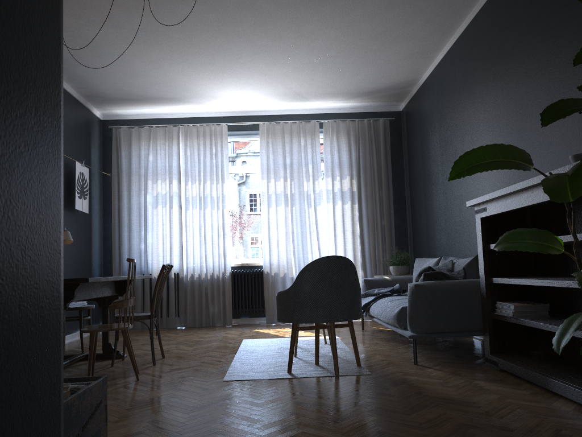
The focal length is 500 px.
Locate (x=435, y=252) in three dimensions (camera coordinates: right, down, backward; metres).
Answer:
(1.71, 0.31, -5.97)

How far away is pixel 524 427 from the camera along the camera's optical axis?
2.20 meters

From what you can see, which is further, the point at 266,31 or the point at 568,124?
the point at 266,31

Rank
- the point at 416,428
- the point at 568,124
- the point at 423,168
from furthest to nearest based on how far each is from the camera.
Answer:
the point at 423,168, the point at 568,124, the point at 416,428

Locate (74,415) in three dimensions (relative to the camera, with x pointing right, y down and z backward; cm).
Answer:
(-74, 64, -172)

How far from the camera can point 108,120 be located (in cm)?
717

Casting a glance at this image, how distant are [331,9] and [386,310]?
269cm

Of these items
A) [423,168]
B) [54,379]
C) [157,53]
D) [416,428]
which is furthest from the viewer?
[423,168]

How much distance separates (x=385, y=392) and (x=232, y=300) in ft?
13.7

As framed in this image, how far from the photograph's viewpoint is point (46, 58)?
4.71 feet

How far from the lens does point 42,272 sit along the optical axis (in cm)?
136

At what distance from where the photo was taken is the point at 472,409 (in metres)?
2.50

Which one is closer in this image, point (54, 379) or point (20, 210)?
point (20, 210)

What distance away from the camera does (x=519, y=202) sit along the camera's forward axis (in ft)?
9.78

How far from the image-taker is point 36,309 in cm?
132

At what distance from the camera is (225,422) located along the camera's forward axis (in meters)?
2.45

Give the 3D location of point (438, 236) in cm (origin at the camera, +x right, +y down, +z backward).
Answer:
(170, 12, -582)

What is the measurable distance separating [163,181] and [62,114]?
553cm

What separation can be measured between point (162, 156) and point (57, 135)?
18.5 ft

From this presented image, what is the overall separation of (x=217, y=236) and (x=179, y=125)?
5.38 ft

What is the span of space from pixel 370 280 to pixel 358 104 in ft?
8.83

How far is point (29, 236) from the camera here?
1298 mm

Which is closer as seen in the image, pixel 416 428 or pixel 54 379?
pixel 54 379
